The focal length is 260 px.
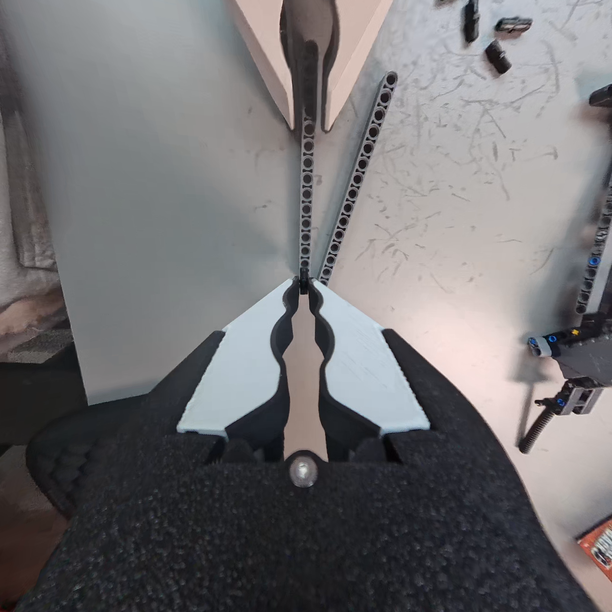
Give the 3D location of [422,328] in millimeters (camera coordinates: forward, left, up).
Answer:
(191, -87, -17)

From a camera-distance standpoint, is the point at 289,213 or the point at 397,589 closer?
the point at 397,589

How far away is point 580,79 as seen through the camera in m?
0.143

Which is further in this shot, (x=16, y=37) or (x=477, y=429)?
(x=16, y=37)

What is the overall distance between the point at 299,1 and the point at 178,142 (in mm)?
90

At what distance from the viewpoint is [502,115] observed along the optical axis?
147 mm

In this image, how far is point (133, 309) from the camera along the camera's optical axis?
170 mm

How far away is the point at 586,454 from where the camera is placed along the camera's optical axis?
25.1cm

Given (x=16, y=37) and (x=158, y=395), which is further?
(x=16, y=37)

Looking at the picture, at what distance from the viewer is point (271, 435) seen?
0.247 feet

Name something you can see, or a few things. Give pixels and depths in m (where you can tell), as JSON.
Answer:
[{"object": "printed booklet", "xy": [599, 546], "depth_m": 0.278}, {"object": "small black pin", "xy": [302, 285]}]

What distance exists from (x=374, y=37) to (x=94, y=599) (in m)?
0.171

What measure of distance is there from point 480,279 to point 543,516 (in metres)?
0.299

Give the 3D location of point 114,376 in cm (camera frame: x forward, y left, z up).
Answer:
(18.6, 13.8, -5.1)

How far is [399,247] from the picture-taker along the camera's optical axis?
16.9 cm

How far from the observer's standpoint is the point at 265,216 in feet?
0.515

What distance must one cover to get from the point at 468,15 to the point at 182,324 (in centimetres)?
23.4

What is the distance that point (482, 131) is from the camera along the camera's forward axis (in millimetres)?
149
